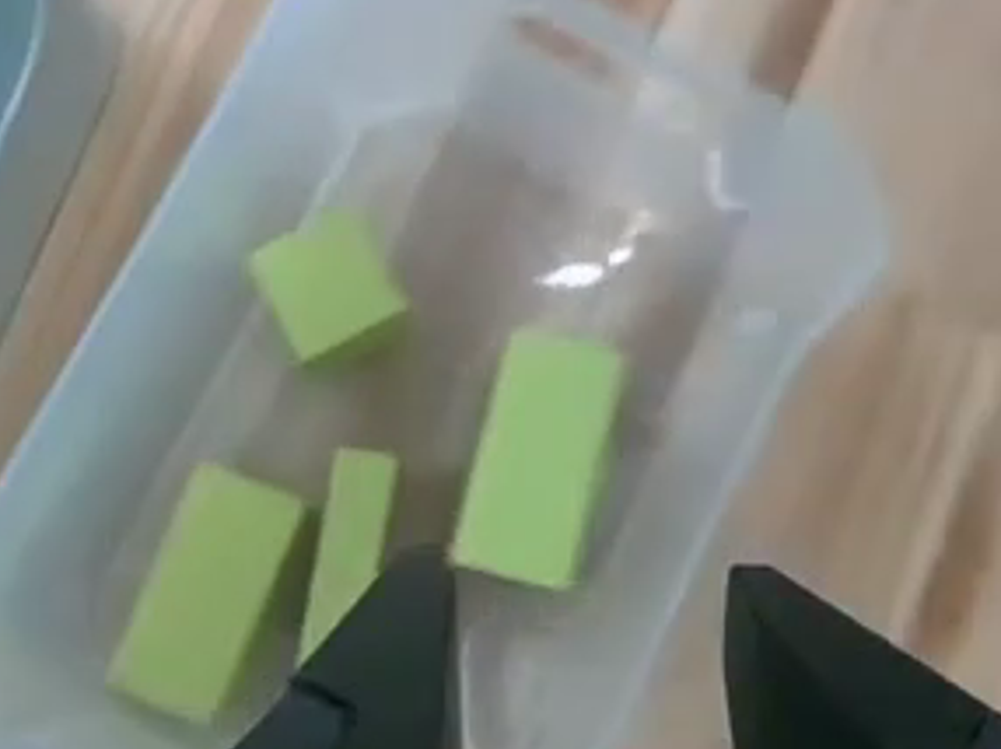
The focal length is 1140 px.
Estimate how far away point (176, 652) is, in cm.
28.3
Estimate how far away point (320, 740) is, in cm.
6.7
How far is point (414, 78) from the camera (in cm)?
31.7
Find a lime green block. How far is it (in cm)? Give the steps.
Location: (239, 519)
Endpoints: (157, 709), (254, 483)
Apparent span = √((254 − 157)² + (709 − 483)²) = 246 px
Actual span ≈ 6.1 cm
Depth = focal length × actual span / apparent span = 1140 × 6.1 / 246 = 28.3 cm
